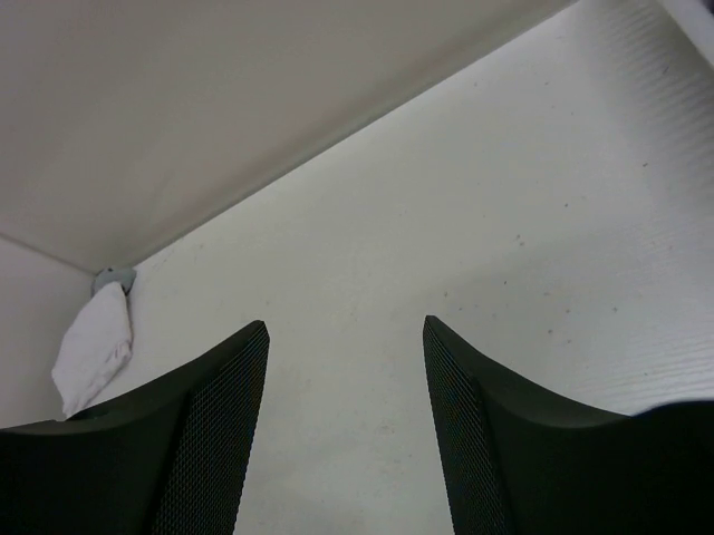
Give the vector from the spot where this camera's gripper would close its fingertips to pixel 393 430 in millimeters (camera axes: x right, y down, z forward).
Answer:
(33, 113, 213)

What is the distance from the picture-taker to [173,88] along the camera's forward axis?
20.60 inches

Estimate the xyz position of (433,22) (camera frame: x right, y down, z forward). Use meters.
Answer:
(0.081, -0.269, 0.471)

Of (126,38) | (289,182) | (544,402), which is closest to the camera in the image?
(544,402)

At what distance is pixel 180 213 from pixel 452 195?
19.38 inches

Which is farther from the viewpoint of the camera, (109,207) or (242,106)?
(109,207)

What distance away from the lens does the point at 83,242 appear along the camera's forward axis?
792mm

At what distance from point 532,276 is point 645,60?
0.21 meters

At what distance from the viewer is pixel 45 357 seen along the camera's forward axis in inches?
30.90

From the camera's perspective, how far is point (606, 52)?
0.39 metres

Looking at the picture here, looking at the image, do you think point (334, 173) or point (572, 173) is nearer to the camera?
point (572, 173)

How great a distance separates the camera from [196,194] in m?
0.69

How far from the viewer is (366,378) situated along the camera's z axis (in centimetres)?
40.0

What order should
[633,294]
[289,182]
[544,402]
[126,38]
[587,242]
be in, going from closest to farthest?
1. [544,402]
2. [633,294]
3. [587,242]
4. [126,38]
5. [289,182]

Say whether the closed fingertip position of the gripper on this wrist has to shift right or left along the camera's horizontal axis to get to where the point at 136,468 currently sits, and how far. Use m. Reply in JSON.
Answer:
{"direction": "left", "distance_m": 0.028}

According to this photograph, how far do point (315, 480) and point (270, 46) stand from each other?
450 mm

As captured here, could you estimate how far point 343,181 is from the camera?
540 millimetres

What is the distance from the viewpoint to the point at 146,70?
19.75 inches

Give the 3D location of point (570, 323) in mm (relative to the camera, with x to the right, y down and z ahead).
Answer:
(153, 38, 315)

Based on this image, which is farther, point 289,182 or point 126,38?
point 289,182

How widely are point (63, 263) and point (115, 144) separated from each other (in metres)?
0.40

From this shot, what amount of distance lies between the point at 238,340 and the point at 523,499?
3.37 inches

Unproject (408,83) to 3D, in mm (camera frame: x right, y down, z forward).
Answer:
(61, -230, 532)

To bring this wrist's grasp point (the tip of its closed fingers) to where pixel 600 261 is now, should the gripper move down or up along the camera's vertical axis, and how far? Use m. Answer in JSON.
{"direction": "up", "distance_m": 0.027}

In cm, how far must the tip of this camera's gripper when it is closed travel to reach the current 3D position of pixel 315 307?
33.1

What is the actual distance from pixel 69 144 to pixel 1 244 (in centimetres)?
34.1

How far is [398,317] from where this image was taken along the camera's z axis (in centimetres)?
40.7
